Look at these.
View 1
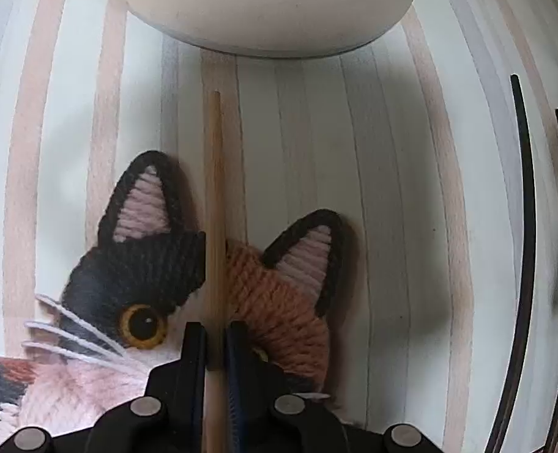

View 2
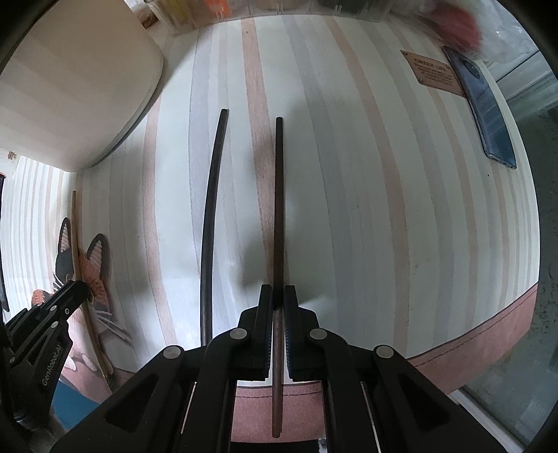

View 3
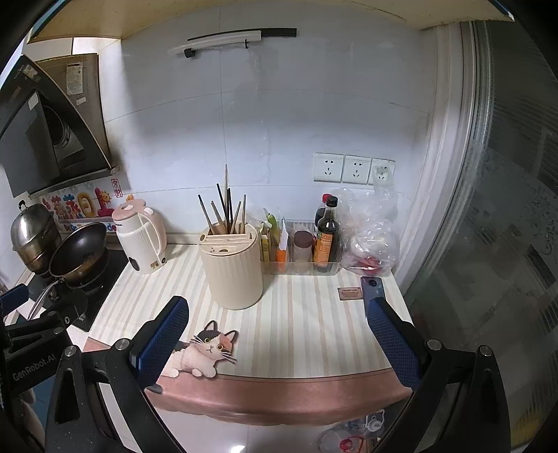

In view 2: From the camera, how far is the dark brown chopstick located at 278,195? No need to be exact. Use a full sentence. The camera's distance to the dark brown chopstick located at 278,195 comes out to 13cm.
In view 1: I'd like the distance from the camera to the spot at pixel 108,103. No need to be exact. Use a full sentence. By my estimate, the spot at pixel 108,103 is 13cm from the camera.
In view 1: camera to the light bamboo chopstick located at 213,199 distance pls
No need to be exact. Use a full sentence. Seen from the camera, the light bamboo chopstick located at 213,199 lies at a depth of 13cm.
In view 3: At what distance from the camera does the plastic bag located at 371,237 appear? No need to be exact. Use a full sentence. Looking through the camera, the plastic bag located at 371,237 is about 59cm away.
